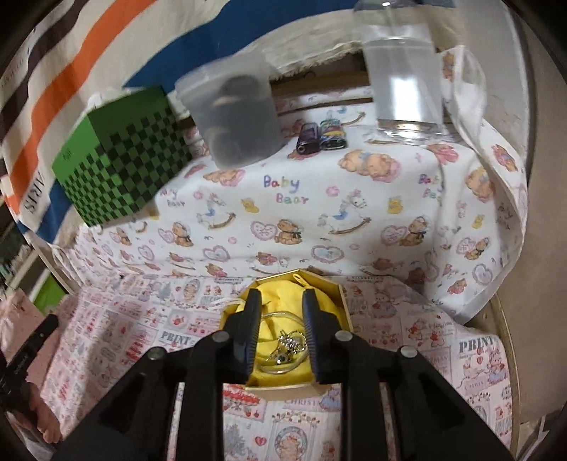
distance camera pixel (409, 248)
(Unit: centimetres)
19.9 cm
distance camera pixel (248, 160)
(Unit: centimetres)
19.6 cm
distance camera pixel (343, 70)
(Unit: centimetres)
22.8 cm
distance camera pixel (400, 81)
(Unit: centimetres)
13.4 cm
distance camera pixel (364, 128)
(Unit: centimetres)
19.1 cm
